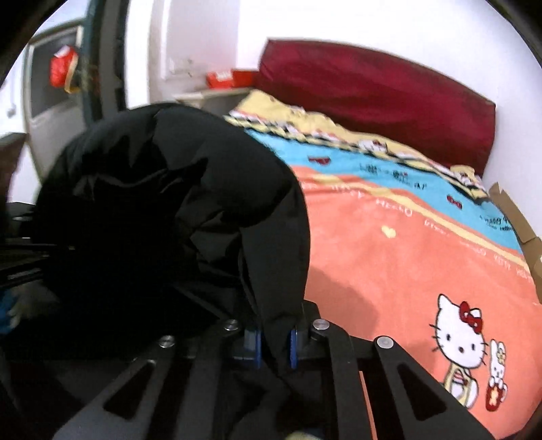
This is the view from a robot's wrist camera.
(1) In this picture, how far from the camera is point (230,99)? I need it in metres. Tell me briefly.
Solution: Approximately 1.044 metres.
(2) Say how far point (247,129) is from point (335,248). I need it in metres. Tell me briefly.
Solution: Somewhere around 0.724 metres.
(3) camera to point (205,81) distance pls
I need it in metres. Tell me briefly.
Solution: Roughly 1.026 metres from the viewpoint.
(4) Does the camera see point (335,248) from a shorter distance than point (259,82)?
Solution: yes
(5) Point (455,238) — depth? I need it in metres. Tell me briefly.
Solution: Close to 0.411 metres.
